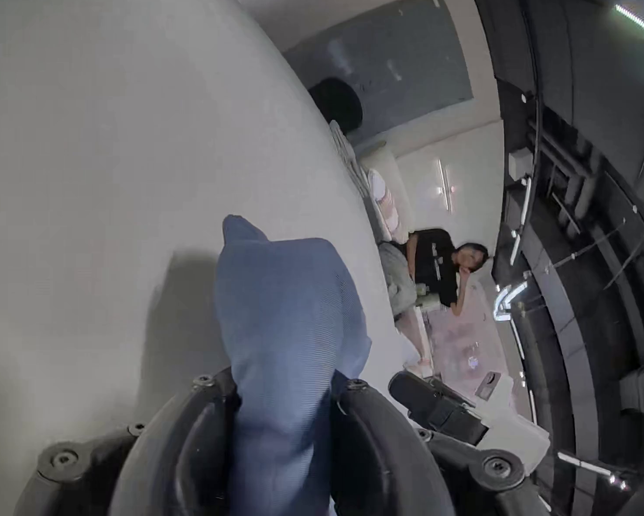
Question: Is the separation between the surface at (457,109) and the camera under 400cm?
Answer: yes

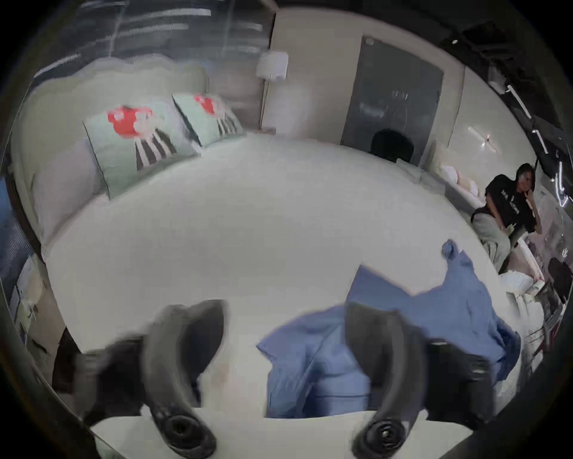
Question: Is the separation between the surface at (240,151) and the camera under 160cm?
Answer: yes

